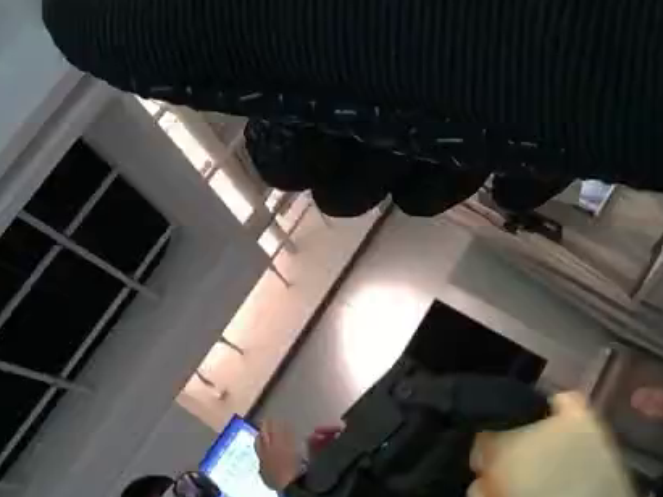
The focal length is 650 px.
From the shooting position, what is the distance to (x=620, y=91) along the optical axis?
0.208ft

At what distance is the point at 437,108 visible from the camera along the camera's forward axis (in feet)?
0.234

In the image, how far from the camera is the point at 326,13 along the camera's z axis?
71 mm

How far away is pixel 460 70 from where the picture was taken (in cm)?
6.8

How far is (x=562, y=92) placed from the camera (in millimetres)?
66

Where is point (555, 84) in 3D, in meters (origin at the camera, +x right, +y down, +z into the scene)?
(0.023, -0.016, 0.065)

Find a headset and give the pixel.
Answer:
(195, 489)

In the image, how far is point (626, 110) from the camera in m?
0.064

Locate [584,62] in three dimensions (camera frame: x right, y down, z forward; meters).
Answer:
(0.025, -0.018, 0.064)

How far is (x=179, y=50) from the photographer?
79mm

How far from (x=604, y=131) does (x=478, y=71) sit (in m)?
0.014

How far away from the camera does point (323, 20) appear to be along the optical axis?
7.2 cm
